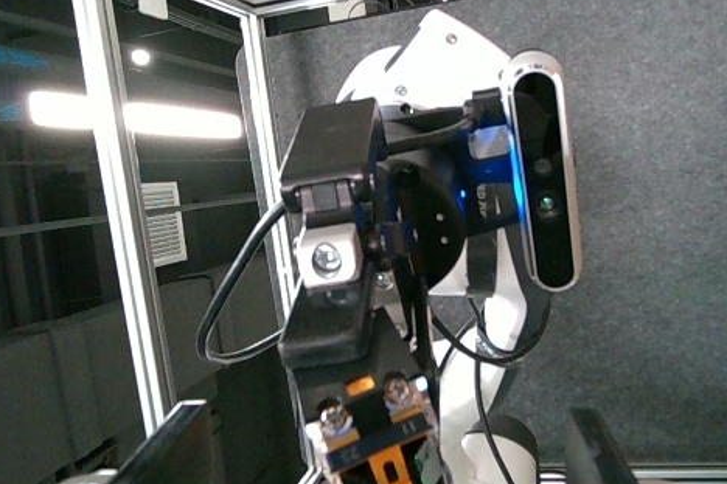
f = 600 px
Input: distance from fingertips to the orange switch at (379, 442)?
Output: 16mm.
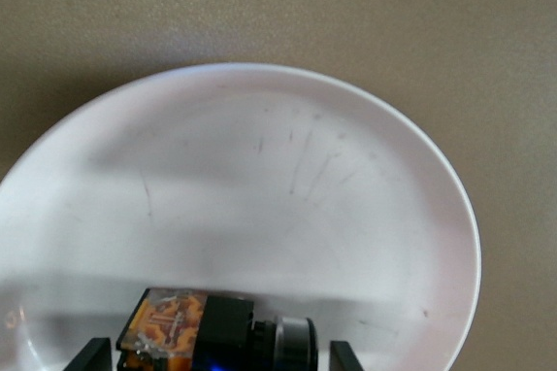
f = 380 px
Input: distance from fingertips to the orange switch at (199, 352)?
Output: 43mm.
